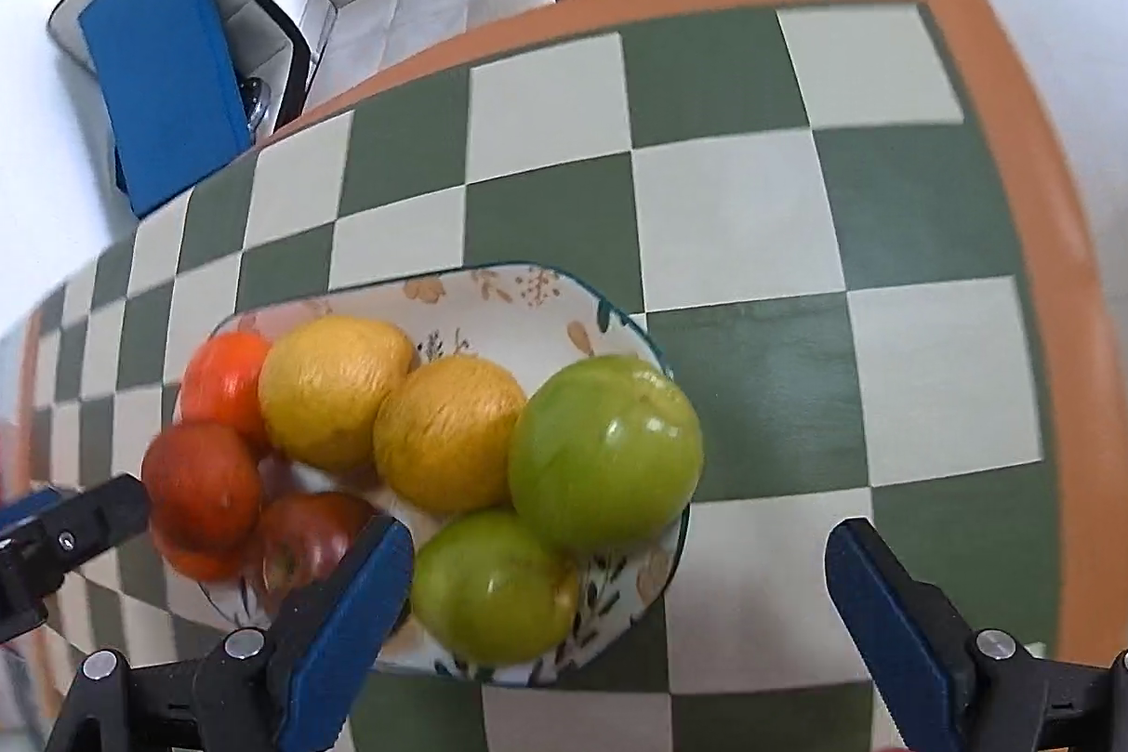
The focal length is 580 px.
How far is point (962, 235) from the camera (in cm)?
20.4
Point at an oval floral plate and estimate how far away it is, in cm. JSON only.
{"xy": [525, 317], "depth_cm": 22.2}
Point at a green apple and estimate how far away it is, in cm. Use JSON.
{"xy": [608, 442], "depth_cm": 14.9}
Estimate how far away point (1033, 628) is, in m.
0.168
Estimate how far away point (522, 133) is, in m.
0.259
